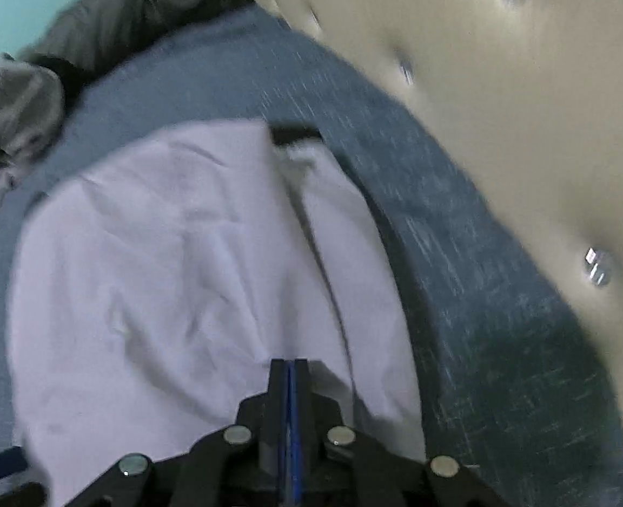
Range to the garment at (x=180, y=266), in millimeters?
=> 165
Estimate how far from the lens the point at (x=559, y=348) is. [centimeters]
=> 15.0
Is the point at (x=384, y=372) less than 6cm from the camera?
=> no
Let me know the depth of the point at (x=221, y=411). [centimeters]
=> 12.5
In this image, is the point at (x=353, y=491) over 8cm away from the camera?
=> no
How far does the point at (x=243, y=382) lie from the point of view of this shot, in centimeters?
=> 13.2
